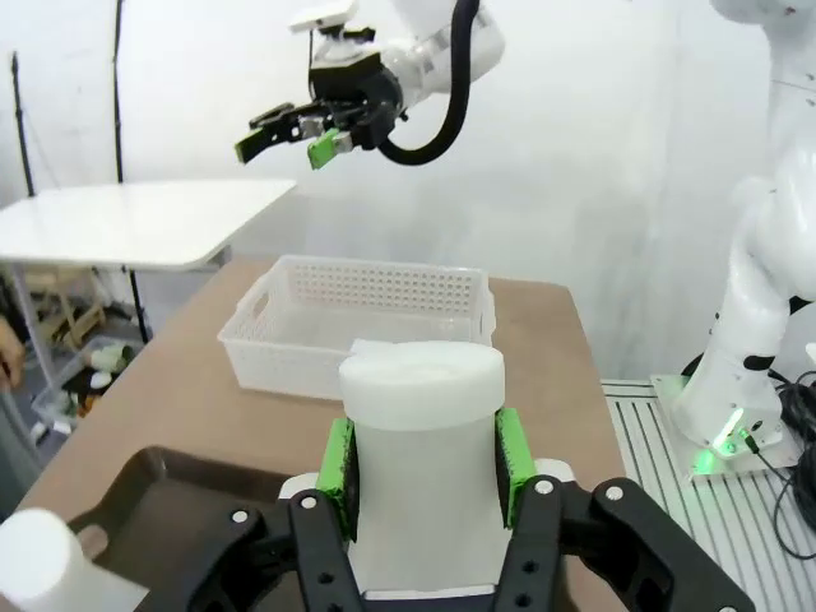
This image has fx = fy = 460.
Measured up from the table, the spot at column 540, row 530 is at 10.2 in.
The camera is 13.6 in above the table.
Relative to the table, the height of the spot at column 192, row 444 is 0.0 in.
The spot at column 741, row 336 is 2.3 in above the table.
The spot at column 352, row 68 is 13.0 in above the table.
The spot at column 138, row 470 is 0.8 in above the table.
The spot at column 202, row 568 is 10.0 in above the table.
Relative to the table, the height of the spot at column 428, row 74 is 12.6 in.
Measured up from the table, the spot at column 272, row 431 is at 0.0 in.
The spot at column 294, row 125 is 10.7 in above the table.
